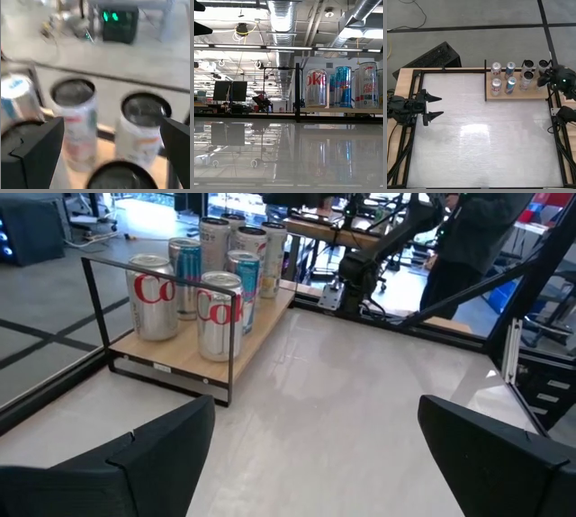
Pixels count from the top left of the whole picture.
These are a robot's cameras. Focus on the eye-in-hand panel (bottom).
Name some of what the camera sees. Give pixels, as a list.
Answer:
- person (468,238)

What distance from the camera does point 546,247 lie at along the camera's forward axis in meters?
0.585

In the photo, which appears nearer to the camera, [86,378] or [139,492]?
[139,492]

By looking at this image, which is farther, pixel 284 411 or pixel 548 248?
pixel 548 248

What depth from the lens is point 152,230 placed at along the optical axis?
341.4 centimetres

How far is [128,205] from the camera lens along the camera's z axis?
3.948 metres

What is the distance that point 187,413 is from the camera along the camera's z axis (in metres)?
0.089

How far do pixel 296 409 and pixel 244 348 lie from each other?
0.132 metres

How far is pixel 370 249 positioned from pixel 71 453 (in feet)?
2.300

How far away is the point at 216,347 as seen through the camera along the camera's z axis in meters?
0.421

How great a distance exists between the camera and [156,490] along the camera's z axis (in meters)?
0.070

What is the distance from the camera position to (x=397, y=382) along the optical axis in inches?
22.20

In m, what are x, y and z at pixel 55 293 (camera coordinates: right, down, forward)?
(-1.826, -0.502, 2.237)

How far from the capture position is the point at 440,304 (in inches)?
27.47

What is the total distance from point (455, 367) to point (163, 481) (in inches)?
27.72

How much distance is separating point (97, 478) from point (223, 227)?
0.556m

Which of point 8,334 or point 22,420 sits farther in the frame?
point 8,334

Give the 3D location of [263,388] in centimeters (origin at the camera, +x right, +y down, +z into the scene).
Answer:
(-4.6, 5.1, 48.5)
